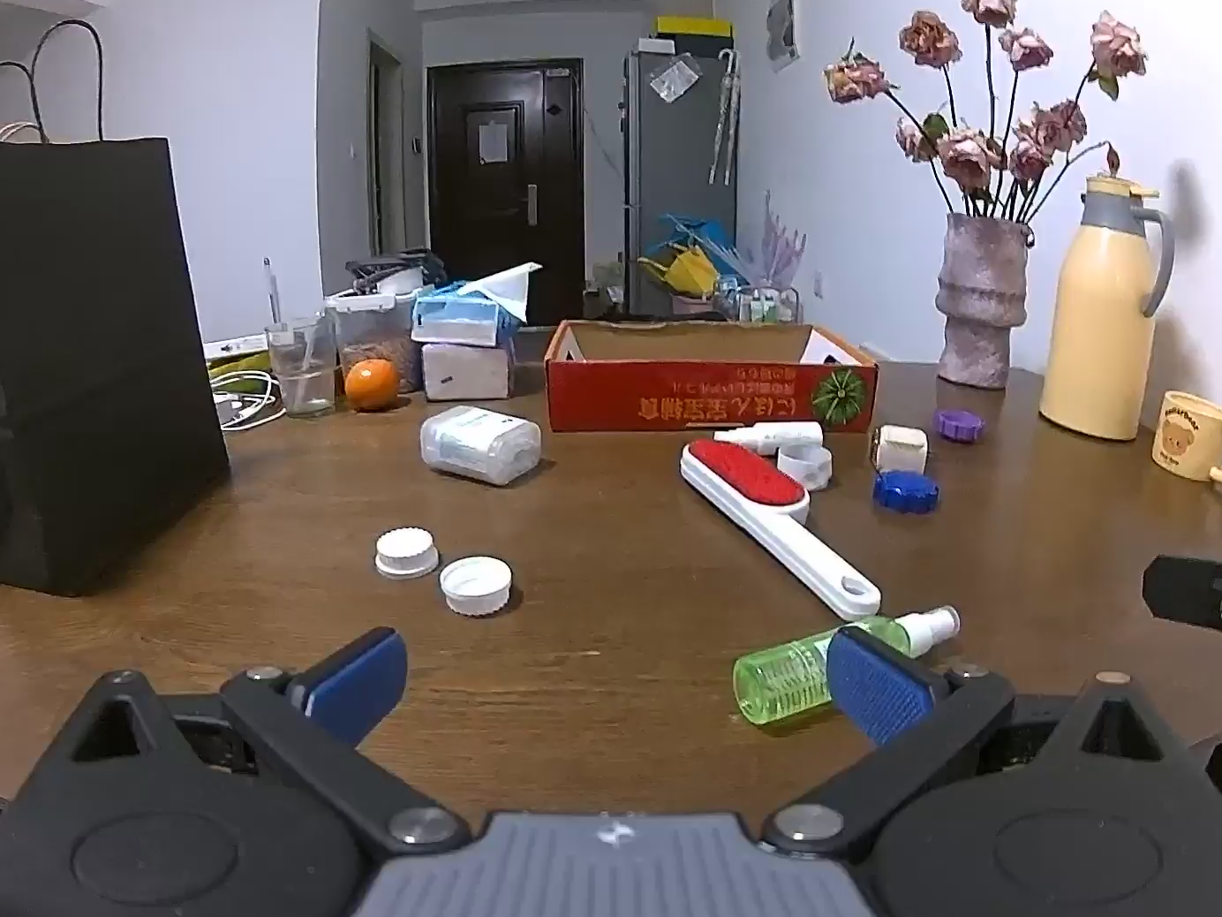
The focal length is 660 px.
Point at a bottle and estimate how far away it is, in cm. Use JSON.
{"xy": [780, 684], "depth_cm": 27.4}
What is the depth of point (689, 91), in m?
2.901
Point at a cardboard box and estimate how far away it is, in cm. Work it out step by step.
Position in the image: (614, 376)
Endpoints: (546, 376), (877, 376)
Span in the image = 877 - 546 = 331 px
True span ≈ 32.1 cm
Distance from the camera = focal length × true span / span in the image = 660 × 32.1 / 331 = 64.0 cm
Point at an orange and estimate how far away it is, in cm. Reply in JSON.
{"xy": [373, 385], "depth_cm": 69.5}
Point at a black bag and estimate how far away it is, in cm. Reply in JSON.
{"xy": [79, 436], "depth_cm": 35.7}
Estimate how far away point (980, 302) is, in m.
0.770
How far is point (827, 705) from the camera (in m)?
0.285
